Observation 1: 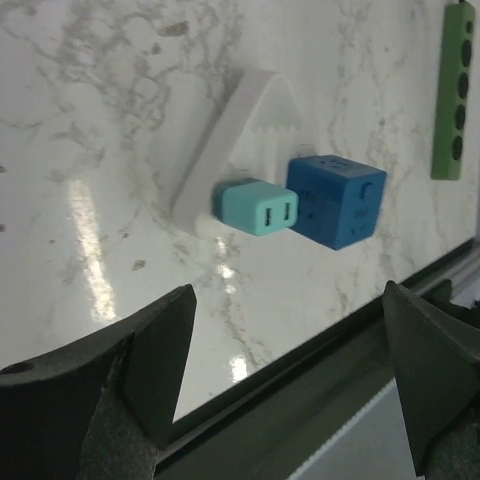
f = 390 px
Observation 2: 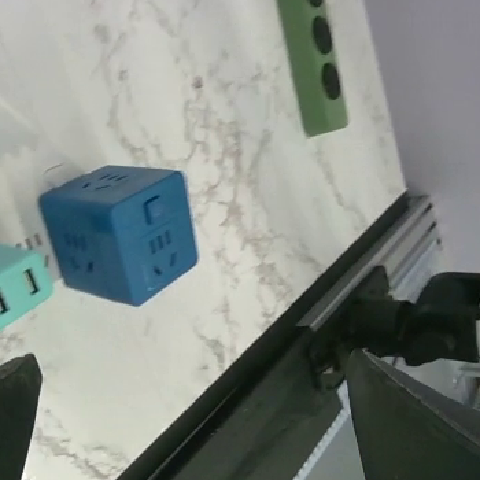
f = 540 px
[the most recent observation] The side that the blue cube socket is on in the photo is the left.
